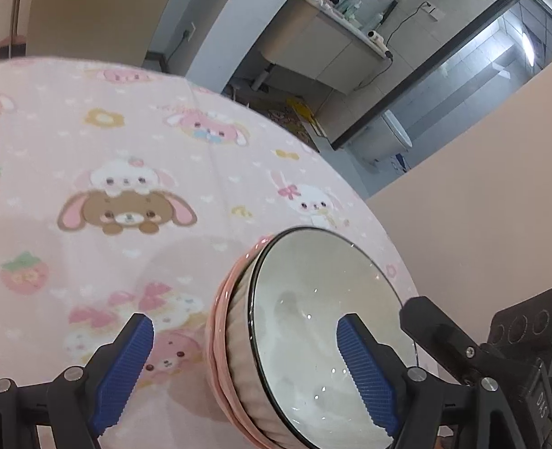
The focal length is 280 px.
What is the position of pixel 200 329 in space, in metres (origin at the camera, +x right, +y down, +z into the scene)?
(-0.048, 0.067, 0.166)

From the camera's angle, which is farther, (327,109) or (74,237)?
(327,109)

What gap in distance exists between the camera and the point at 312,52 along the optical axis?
4.280 ft

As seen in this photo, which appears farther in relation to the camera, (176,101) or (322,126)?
(322,126)

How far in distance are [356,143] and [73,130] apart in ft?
8.069

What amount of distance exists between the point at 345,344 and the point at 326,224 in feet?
0.664

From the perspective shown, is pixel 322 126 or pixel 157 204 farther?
pixel 322 126

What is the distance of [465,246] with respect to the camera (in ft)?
1.356

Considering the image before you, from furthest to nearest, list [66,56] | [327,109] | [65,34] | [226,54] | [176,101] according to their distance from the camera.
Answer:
[327,109] → [226,54] → [66,56] → [65,34] → [176,101]

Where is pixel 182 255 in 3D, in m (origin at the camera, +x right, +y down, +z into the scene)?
(-0.064, 0.021, 0.184)

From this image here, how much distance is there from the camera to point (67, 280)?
5.00 inches

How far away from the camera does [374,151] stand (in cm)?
235.4

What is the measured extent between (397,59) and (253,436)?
2106mm

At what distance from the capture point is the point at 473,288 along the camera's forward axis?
39.8 cm

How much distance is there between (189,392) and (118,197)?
139 millimetres

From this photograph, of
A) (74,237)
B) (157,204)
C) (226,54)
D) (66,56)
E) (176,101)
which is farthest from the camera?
(226,54)

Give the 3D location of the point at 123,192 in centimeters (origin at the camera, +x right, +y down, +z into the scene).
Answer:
(-10.8, -2.4, 17.7)

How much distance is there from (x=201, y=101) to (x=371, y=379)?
29.5 cm

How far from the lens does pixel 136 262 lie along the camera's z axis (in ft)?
0.528

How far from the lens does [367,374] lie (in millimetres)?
82

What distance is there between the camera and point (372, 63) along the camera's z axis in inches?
58.82

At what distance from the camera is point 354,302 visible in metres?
0.168

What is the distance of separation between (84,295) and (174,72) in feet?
4.939
